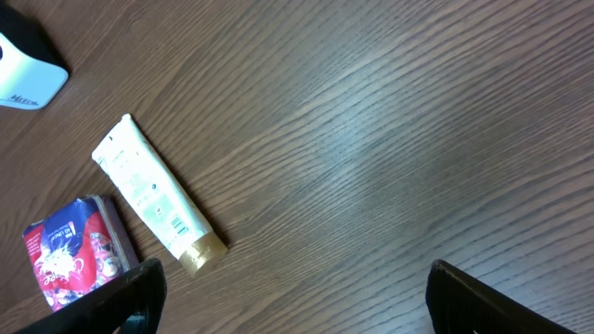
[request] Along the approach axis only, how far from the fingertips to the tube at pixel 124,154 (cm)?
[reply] 26.3
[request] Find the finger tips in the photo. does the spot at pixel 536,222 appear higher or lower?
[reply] higher
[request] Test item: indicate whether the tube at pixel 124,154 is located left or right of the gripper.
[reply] left
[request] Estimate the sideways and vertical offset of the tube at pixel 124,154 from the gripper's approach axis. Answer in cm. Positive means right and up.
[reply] -20.8, -6.8
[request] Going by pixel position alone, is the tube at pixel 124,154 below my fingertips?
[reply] no
